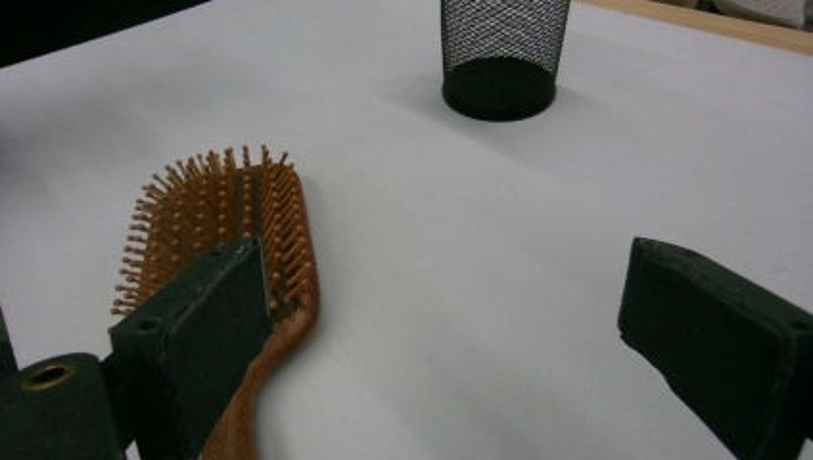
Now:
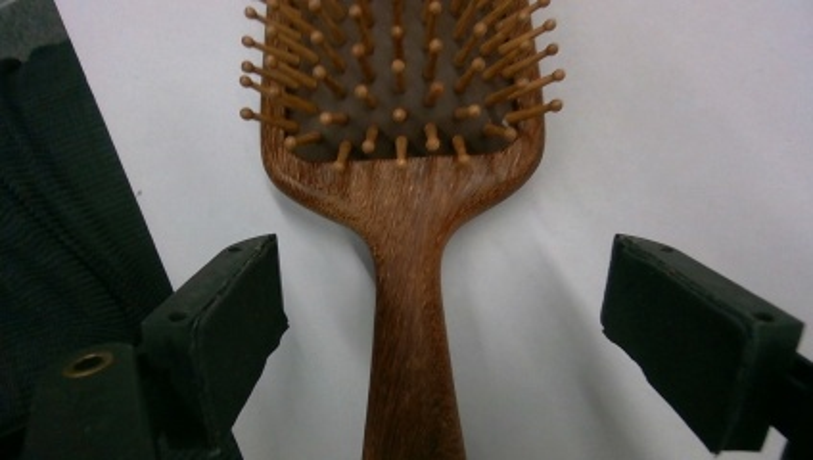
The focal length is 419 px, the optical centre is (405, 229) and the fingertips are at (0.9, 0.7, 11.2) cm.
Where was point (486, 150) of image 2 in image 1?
[276, 319]
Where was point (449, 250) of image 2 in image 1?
[263, 394]
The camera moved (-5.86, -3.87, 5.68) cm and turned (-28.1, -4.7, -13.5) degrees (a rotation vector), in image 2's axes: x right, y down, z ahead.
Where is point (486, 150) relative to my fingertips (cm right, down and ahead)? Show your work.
Same point in image 1: (276, 319)
Lens distortion: small
With the camera's turn undone = (276, 319) rotated by (28.1, 4.7, 13.5) degrees = (317, 82)
Parallax in x = 317 - 486 = -169 px
Pixels from centre = 317 - 405 = -88 px
Depth = (focal length × move right - pixels from centre × move ahead) / parallax = (419 × (-5.86) - (-88) × 5.68) / (-169) = (-2455.34 - (-499.84)) / (-169) = -1955.5 / (-169) = 11.6 cm
Right of the camera = (x - centre x) × depth / focal length = (486 - 405) × 11.6 / 419 = 2.2 cm
Down from the camera = (y - centre y) × depth / focal length = (150 - 229) × 11.6 / 419 = -2.2 cm
From the fingertips = (right, down, depth) - fingertips = (2.2, -2.2, 11.6) - (0.9, 0.7, 11.2) = (1.3, -2.9, 0.4) cm
Is that point where the fingertips would close? no
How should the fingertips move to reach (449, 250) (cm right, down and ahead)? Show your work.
Same point in image 1: (263, 394)
Lens distortion: small
With the camera's turn undone = (263, 394) rotated by (28.1, 4.7, 13.5) degrees = (298, 150)
Parallax in x = 298 - 449 = -151 px
Pixels from centre = 298 - 405 = -107 px
Depth = (focal length × move right - pixels from centre × move ahead) / parallax = (419 × (-5.86) - (-107) × 5.68) / (-151) = (-2455.34 - (-607.76)) / (-151) = -1847.58 / (-151) = 12.2 cm
Right of the camera = (x - centre x) × depth / focal length = (449 - 405) × 12.2 / 419 = 1.3 cm
Down from the camera = (y - centre y) × depth / focal length = (250 - 229) × 12.2 / 419 = 0.6 cm
From the fingertips = (right, down, depth) - fingertips = (1.3, 0.6, 12.2) - (0.9, 0.7, 11.2) = (0.4, -0.1, 1.0) cm
Is that point where the fingertips would close? maybe
